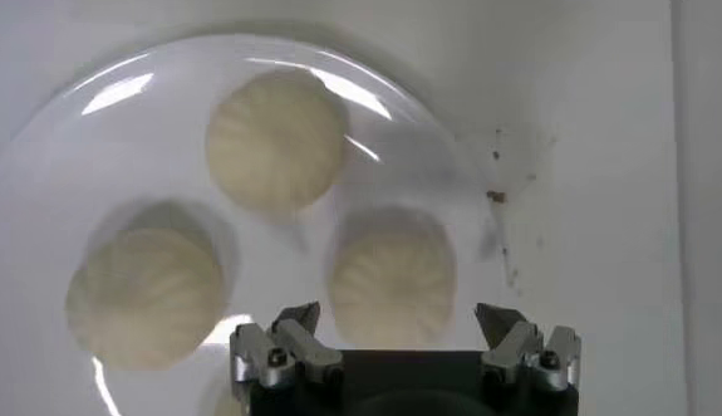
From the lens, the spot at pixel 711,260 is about 11.4 in away.
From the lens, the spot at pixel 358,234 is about 10.3 in away.
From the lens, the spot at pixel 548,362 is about 5.8 in away.
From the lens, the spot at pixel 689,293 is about 11.3 in away.
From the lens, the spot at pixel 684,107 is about 11.5 in away.
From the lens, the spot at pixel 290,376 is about 5.6 in away.
